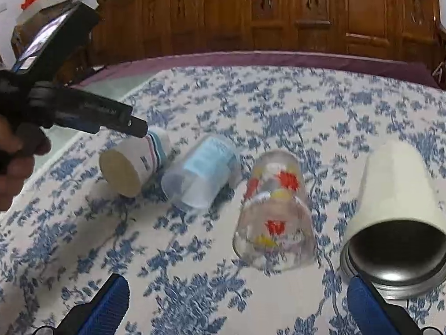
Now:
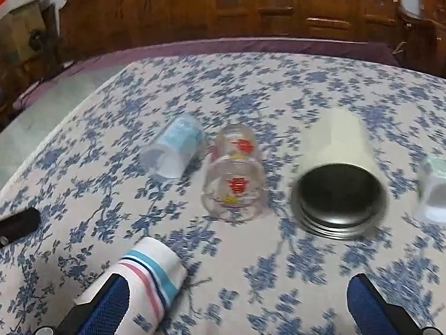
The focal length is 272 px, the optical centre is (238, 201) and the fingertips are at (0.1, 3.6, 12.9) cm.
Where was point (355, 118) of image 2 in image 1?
[416, 154]
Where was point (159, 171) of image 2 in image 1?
[184, 198]
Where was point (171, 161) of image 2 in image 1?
[199, 188]
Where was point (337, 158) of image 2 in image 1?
[403, 206]
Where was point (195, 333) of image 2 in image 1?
out of view
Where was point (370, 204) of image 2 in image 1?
[430, 259]
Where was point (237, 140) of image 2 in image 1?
[279, 173]
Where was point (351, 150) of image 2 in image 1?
[418, 196]
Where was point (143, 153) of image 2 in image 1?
[167, 176]
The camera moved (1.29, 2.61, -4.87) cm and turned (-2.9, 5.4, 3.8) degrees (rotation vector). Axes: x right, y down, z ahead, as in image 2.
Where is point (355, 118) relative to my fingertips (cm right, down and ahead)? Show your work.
Same point in image 1: (416, 154)
Lens distortion: too large to triangulate
Depth by eye ≈ 27.5 cm
Right of the camera ≈ 13.2 cm
Down from the camera ≈ -9.3 cm
From the fingertips = (right, down, depth) − fingertips = (13.2, -9.3, 27.5) − (0.1, 3.6, 12.9) = (13.1, -12.9, 14.6) cm
Between the fingers? no
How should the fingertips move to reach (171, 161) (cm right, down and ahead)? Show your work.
Same point in image 1: (199, 188)
Lens distortion: too large to triangulate
Depth by eye ≈ 31.8 cm
Right of the camera ≈ -8.0 cm
Down from the camera ≈ -4.9 cm
From the fingertips = (right, down, depth) − fingertips = (-8.0, -4.9, 31.8) − (0.1, 3.6, 12.9) = (-8.1, -8.5, 18.9) cm
Between the fingers? no
